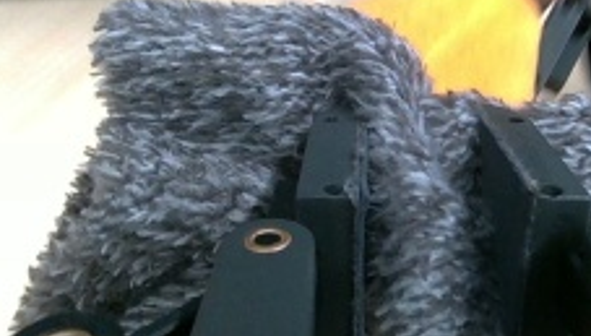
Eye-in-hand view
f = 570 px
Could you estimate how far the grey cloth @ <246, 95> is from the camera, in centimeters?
9.2 cm.
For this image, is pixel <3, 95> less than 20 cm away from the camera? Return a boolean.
False
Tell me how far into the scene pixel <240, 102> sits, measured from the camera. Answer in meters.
0.093 m.
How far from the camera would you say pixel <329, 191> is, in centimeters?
7.4 cm.
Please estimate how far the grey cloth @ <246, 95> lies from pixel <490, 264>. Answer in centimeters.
4.7 cm.
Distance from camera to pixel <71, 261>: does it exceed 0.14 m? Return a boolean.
False
